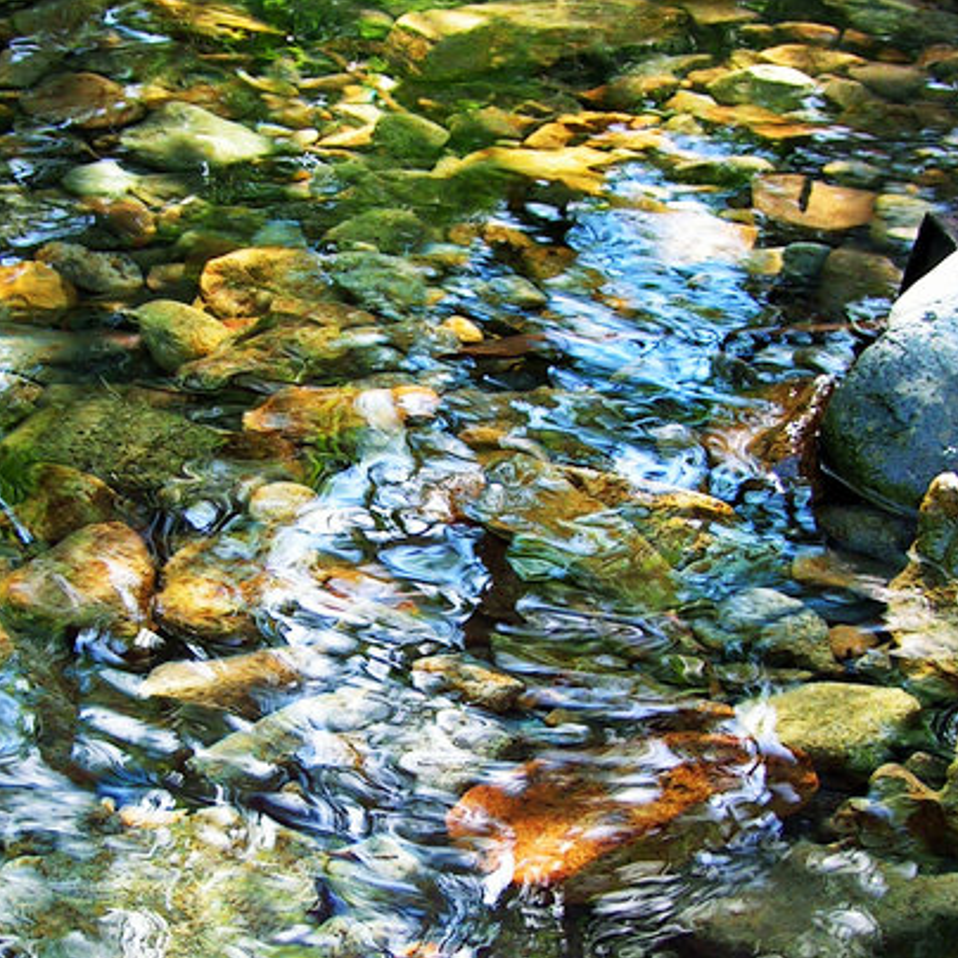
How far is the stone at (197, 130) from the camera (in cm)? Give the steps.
Edges: (128, 127), (269, 156)
Actual size ≈ 29.6 cm
Size in the image = √((269 - 128)² + (156 - 127)²) = 144 px
Focal length ≈ 1670 px
Depth = focal length × actual size / size in the image = 1670 × 29.6 / 144 = 343.3 cm
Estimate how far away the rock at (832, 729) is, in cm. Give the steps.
Edges: (763, 727), (919, 728)
Actual size ≈ 19.2 cm
Size in the image = √((919 - 763)² + (728 - 727)²) = 156 px
Depth = focal length × actual size / size in the image = 1670 × 19.2 / 156 = 205.5 cm
